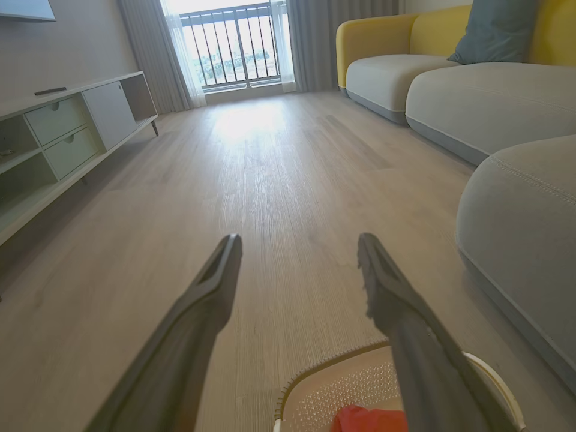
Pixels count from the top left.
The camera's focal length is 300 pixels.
Would you say the yellow-backed sofa @ (x=502, y=95) is behind the blue cushion @ (x=493, y=30), depth-wise, from the camera's view? Return a boolean.
Answer:
False
Need depth of the point at (x=182, y=51) from the camera. Report lengths in feet. Leave out the unit.
Answer:
10.0
Any idea how far the point at (x=182, y=51) is from the yellow-backed sofa @ (x=502, y=95)? Report lengths in feet. Leave out the unit.
Answer:
10.0
Depth to the point at (x=36, y=146), please. Report lengths in feet. Leave out the unit.
Answer:
3.8
How long would a straight line from the blue cushion @ (x=493, y=30) to the point at (x=36, y=146) be? Report lengths in feet. Leave out the unit.
Answer:
7.1
Tell me the distance between the camera and the point at (x=325, y=57). Report lengths in feet. Leave out the unit.
Answer:
10.5
